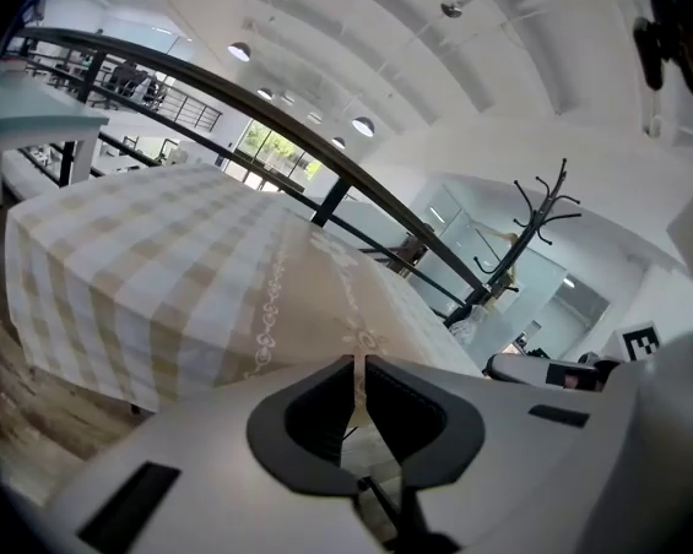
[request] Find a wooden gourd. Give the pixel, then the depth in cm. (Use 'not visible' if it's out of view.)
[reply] not visible
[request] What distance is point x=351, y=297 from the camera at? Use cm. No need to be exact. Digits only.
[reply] 37
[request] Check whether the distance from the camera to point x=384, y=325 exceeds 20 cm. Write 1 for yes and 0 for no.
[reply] 1
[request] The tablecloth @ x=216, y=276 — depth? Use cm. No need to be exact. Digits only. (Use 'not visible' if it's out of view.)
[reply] 20
